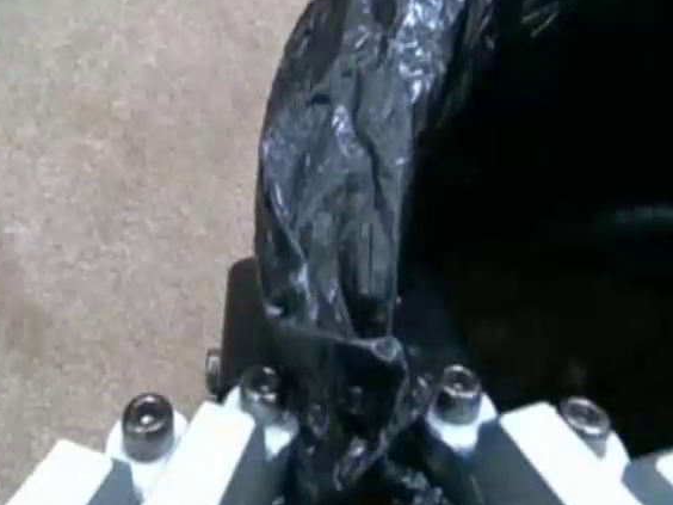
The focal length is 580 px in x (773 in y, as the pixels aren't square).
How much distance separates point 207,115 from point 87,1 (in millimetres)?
103

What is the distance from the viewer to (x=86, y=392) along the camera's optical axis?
0.313m

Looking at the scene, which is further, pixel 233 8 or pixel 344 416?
pixel 233 8

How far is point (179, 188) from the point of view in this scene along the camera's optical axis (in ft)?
1.178

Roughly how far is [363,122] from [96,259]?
10.52 inches

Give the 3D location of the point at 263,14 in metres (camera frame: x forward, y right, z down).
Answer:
(0.407, -0.052, -0.126)

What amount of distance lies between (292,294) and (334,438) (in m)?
0.020

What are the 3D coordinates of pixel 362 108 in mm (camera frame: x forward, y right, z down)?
(114, 5, -21)

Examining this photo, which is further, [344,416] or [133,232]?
[133,232]

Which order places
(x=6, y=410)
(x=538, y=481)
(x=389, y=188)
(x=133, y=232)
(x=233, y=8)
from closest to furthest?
1. (x=538, y=481)
2. (x=389, y=188)
3. (x=6, y=410)
4. (x=133, y=232)
5. (x=233, y=8)

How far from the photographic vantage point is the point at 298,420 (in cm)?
9.8

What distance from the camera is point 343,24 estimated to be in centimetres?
12.0

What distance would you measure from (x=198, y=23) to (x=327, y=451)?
34.2 centimetres

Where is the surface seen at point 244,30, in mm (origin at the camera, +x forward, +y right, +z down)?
(400, -65, -116)

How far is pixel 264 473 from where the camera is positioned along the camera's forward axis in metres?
0.091

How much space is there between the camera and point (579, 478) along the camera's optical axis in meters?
0.080

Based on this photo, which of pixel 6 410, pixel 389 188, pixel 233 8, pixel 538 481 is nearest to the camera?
pixel 538 481

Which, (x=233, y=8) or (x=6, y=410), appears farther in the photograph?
(x=233, y=8)

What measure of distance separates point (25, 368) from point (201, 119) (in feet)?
0.515

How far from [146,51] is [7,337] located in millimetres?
164

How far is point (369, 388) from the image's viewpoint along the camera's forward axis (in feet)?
0.323

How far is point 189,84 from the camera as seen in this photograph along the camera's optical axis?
0.380m

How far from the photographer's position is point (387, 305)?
103 millimetres
